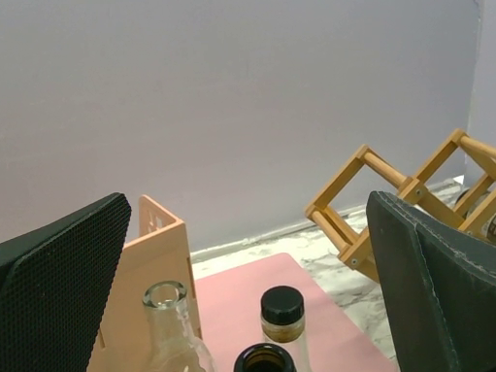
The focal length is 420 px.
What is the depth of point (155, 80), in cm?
65.0
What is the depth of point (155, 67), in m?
0.64
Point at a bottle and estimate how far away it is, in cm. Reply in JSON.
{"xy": [281, 299], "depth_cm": 27.3}
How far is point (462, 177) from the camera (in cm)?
100.8
